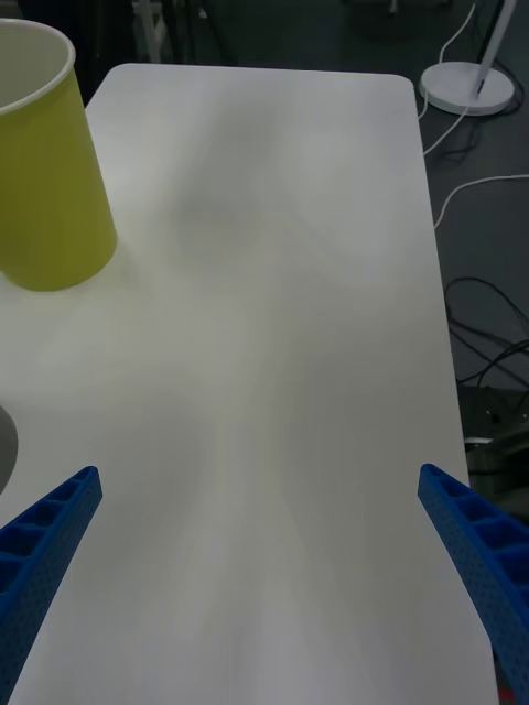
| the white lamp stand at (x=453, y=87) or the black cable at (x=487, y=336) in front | the black cable |
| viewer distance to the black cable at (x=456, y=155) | 191.9 cm |
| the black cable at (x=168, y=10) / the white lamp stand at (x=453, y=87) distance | 144.0 cm |
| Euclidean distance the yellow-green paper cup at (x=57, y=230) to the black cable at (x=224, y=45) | 112.3 cm |
